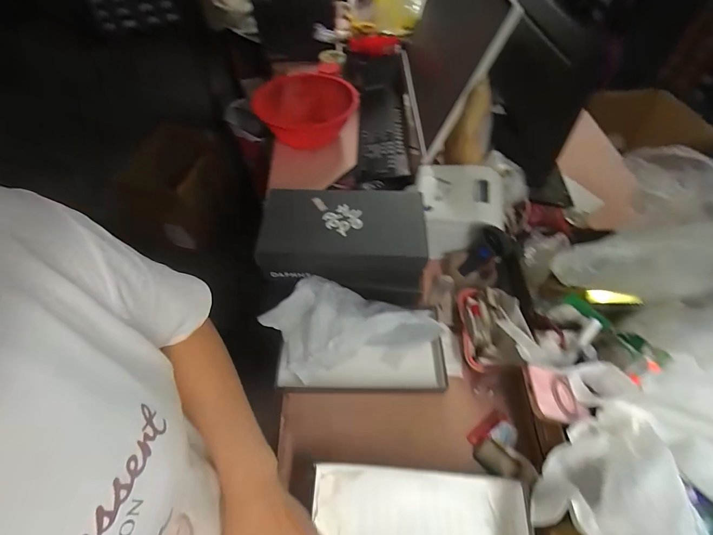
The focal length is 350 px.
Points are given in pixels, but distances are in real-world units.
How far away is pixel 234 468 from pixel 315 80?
3.320 feet

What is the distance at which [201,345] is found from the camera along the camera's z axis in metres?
0.373

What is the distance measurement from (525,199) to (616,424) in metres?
0.540

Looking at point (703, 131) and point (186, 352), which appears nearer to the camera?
point (186, 352)

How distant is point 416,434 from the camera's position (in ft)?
2.013

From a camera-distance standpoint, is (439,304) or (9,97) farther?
(9,97)

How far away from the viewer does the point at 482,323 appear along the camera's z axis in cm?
63.1

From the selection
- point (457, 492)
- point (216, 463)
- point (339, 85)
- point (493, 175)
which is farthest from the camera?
point (339, 85)

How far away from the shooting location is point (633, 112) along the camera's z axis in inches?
53.56

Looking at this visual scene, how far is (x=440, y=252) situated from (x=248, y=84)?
1.323 m

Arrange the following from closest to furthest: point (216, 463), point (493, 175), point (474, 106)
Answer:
point (216, 463)
point (474, 106)
point (493, 175)

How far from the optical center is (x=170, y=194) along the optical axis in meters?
1.717

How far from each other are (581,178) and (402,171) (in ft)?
2.147

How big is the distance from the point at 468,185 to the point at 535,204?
9.27 inches

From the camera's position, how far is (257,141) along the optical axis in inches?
50.39

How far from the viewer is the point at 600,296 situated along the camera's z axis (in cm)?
59.6

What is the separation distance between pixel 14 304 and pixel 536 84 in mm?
993

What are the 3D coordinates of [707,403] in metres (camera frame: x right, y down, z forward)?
(0.498, 0.192, 0.499)

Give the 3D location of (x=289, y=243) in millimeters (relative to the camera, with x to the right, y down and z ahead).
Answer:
(-114, -40, 596)

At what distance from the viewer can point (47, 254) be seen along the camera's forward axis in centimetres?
20.6

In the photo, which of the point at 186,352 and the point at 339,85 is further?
the point at 339,85

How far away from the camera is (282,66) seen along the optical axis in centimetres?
135.8

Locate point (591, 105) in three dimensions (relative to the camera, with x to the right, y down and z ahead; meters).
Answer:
(0.929, -0.641, 1.389)
